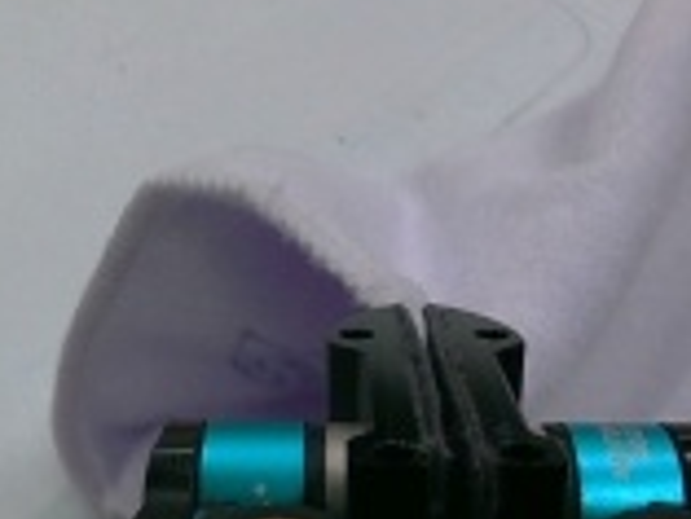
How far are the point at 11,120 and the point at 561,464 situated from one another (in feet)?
0.756

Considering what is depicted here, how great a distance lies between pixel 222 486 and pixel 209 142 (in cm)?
20.1

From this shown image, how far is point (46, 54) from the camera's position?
29.5 cm

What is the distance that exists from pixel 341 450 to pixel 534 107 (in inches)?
9.53

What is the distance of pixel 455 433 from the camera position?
3.48 inches

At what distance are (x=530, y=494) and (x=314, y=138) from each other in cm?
21.5

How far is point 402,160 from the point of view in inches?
11.12

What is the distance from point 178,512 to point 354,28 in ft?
0.873

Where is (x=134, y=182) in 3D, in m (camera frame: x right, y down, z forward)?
(-0.057, -0.021, 0.261)

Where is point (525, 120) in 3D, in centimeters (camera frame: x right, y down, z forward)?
(5.6, -4.3, 30.4)

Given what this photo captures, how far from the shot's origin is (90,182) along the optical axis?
0.848ft

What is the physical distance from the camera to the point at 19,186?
253 millimetres

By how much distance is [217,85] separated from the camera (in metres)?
0.296

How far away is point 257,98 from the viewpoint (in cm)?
29.4

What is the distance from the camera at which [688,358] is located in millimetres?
243

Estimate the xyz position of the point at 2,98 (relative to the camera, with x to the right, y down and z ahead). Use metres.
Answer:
(-0.099, -0.046, 0.278)

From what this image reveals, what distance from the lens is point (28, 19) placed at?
308mm
